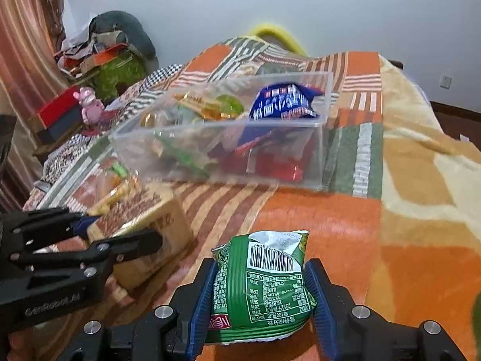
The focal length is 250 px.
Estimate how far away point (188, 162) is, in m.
0.25
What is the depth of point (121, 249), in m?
0.14
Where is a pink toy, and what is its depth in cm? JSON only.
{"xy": [93, 108], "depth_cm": 90.9}
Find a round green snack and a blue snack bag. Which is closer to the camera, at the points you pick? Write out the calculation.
Round green snack: at (263, 300), depth ~ 9.1 cm
Blue snack bag: at (281, 99), depth ~ 22.2 cm
Depths: 9.1 < 22.2
Answer: round green snack
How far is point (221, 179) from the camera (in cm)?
25.7
